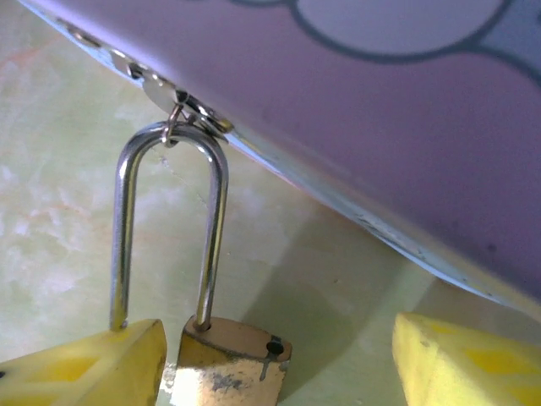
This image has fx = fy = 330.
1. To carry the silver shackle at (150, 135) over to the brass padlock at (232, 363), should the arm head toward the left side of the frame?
no
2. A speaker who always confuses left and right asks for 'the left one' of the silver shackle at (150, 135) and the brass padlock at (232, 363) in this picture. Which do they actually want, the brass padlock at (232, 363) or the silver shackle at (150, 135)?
the brass padlock
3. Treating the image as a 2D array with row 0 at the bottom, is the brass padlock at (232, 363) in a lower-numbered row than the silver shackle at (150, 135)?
yes
